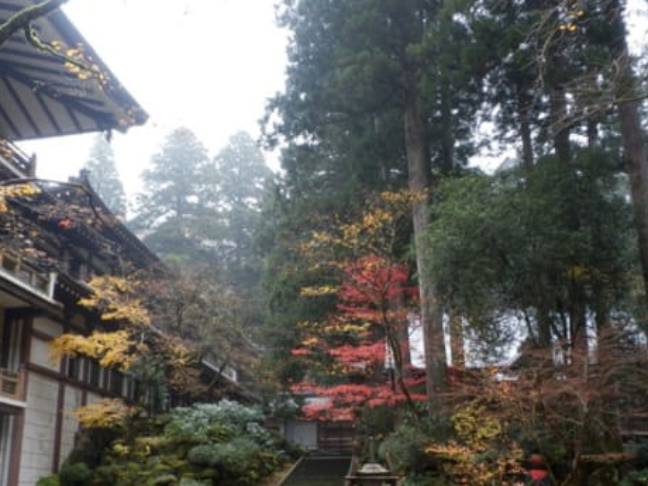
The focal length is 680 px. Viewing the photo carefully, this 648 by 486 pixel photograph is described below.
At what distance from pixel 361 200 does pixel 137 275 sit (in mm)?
7888

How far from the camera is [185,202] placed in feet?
154

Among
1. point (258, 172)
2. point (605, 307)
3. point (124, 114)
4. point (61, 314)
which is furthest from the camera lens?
point (258, 172)

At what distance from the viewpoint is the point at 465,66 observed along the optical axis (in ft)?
54.3

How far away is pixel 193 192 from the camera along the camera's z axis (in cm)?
4736

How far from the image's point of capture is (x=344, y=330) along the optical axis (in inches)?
783

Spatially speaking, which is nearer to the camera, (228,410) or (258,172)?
(228,410)

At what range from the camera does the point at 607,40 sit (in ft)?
51.0

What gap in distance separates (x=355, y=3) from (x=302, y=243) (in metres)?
7.50

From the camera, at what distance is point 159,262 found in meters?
24.5

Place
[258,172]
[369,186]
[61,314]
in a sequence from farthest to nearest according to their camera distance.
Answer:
[258,172], [369,186], [61,314]

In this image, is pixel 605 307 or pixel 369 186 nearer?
pixel 605 307

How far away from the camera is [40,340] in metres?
18.2

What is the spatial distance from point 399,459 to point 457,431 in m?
2.11

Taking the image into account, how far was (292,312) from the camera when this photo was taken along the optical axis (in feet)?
78.3

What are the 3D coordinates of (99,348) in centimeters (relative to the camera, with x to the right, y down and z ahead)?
(-600, 282, 1813)

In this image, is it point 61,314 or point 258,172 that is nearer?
point 61,314

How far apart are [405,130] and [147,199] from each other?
29611 mm

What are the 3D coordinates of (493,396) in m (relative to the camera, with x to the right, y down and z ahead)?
(3.48, 3.15, 13.82)

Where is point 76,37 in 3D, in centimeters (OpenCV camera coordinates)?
(-475, -395, 1301)

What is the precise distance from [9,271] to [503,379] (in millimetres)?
11625

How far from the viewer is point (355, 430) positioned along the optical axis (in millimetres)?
30860

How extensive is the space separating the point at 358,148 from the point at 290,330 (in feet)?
22.6
